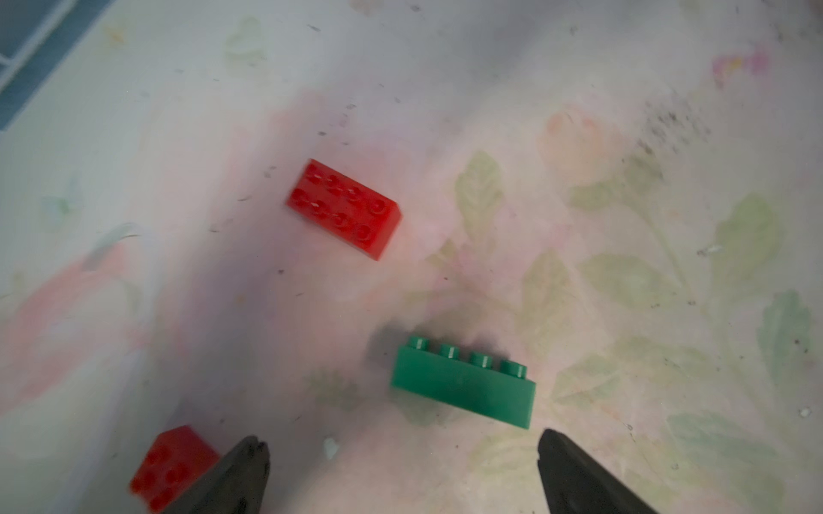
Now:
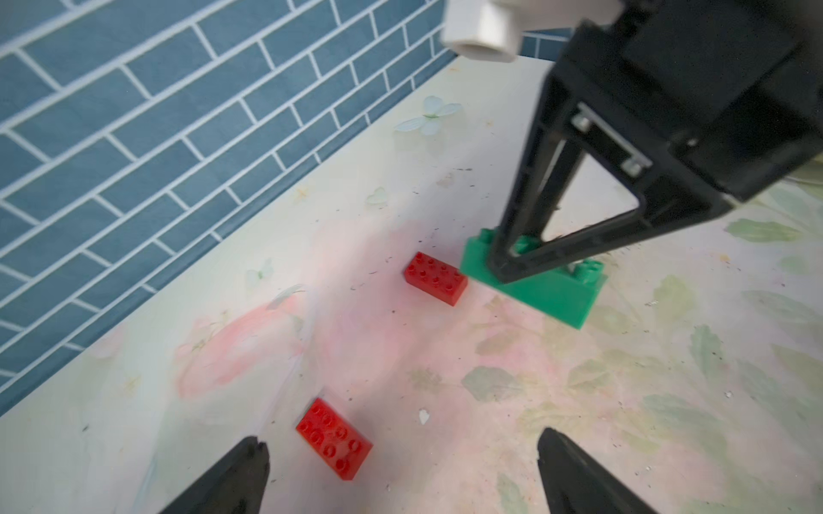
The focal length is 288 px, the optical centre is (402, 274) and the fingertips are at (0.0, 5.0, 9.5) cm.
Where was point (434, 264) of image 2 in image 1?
[337, 187]
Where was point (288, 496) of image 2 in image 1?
out of view
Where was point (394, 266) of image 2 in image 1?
[280, 186]
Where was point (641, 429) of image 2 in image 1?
[657, 468]
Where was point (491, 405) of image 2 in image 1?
[431, 431]
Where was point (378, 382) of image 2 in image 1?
[261, 393]
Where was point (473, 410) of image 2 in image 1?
[404, 438]
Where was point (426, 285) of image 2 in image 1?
[329, 226]
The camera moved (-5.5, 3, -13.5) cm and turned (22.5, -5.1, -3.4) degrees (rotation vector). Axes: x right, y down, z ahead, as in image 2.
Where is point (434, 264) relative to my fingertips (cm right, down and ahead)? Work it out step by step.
Same point in image 1: (337, 187)
Lens distortion: small
Without the rotation = (337, 187) rotated by (-22.5, 5.1, 3.4) degrees = (367, 300)
Parallax in x = 367 - 434 = -67 px
Pixels from centre = 367 - 402 = -35 px
Depth = (focal length * move right - pixels from centre * move ahead) / parallax = (288 * (-5.5) - (-35) * (-13.5)) / (-67) = (-1584 - 472.5) / (-67) = -2056.5 / (-67) = 30.7 cm
Right of the camera = (x - centre x) * depth / focal length = (434 - 402) * 30.7 / 288 = 3.4 cm
Down from the camera = (y - centre y) * depth / focal length = (264 - 274) * 30.7 / 288 = -1.1 cm
From the fingertips = (right, down, depth) - fingertips = (3.4, -1.1, 30.7) - (0.0, 5.0, 9.5) = (3.4, -6.1, 21.2) cm
Between the fingers? no
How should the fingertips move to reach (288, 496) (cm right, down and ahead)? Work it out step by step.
Same point in image 1: out of view, so can't triangulate
Estimated depth ≈ 25.1 cm
Right of the camera ≈ -9.9 cm
Down from the camera ≈ 18.0 cm
From the fingertips = (right, down, depth) - fingertips = (-9.9, 18.0, 25.1) - (0.0, 5.0, 9.5) = (-9.9, 13.0, 15.6) cm
Between the fingers? no
